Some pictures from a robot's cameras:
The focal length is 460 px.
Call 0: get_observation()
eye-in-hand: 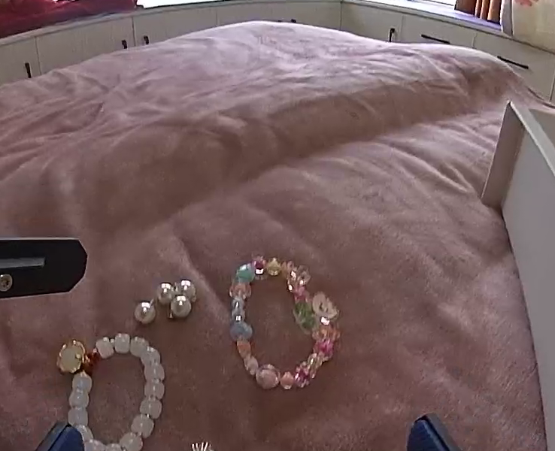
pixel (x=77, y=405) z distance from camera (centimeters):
20.0
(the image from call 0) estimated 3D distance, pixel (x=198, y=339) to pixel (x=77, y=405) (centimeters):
7.4
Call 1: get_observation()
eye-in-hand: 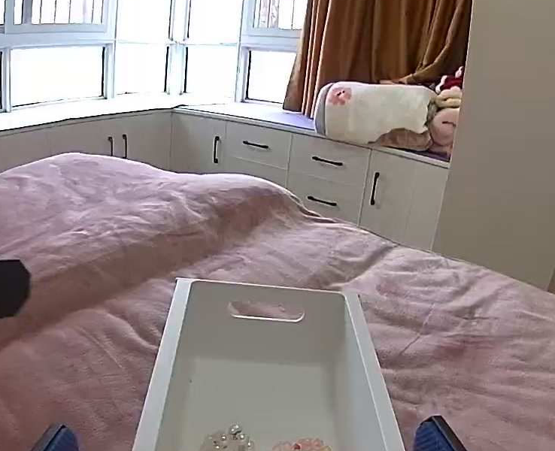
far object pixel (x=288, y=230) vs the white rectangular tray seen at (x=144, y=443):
pixel (x=288, y=230)
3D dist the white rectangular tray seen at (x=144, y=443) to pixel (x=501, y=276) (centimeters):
72.9
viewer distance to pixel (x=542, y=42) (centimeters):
102.5
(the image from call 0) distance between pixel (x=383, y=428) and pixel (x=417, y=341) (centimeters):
6.3
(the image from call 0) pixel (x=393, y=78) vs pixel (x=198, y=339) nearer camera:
pixel (x=198, y=339)
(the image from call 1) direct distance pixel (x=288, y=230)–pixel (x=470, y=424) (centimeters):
50.3
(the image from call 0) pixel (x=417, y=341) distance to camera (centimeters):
25.0
